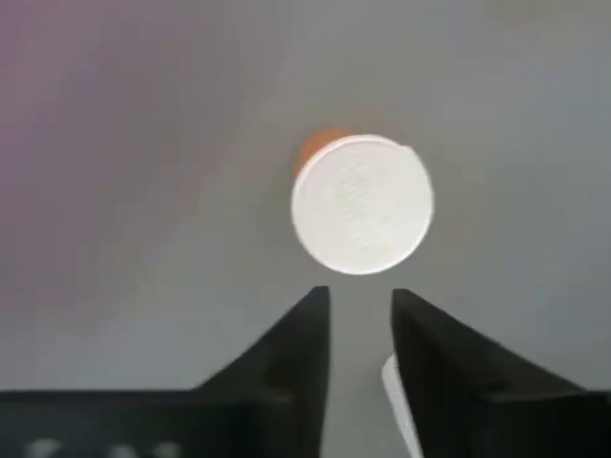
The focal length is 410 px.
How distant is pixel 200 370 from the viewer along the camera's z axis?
8.86 inches

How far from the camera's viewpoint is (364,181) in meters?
0.13

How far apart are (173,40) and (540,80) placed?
0.16m

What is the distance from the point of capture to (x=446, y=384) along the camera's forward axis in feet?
0.23

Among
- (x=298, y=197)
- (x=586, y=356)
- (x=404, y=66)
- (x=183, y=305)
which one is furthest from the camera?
(x=586, y=356)

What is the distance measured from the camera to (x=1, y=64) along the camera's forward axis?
6.63 inches

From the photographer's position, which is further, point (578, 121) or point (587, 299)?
point (587, 299)

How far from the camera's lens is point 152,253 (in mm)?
200

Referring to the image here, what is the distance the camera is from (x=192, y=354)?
0.22 metres

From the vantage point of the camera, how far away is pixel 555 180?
20.2 cm

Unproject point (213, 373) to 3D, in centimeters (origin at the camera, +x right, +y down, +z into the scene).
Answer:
(-5.0, 7.9, 22.6)

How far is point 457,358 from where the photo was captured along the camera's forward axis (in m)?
0.07

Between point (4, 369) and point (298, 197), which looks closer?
point (298, 197)

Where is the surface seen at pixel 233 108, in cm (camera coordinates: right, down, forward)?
(-3.1, -5.2, 18.0)

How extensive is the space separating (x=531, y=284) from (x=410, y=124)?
4.57 inches

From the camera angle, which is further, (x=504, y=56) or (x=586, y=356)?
(x=586, y=356)

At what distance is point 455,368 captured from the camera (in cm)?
6.6

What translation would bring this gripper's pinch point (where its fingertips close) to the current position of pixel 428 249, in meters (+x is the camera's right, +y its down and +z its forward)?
(0.048, -0.009, 0.101)

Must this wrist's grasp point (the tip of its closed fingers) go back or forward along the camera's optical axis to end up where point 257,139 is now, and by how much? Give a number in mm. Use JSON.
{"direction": "forward", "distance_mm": 77}

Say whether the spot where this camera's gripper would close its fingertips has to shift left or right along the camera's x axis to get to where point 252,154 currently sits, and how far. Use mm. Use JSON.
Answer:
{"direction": "left", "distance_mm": 39}

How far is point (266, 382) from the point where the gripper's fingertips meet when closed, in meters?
0.05

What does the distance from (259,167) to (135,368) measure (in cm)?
12.7

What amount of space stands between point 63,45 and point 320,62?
10.3 centimetres

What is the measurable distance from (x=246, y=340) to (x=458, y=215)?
0.13 metres

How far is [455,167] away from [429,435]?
0.477 feet

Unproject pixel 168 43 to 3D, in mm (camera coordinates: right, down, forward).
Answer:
(-55, -75, 170)

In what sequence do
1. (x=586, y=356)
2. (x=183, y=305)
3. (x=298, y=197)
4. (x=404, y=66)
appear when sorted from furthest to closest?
(x=586, y=356), (x=183, y=305), (x=404, y=66), (x=298, y=197)
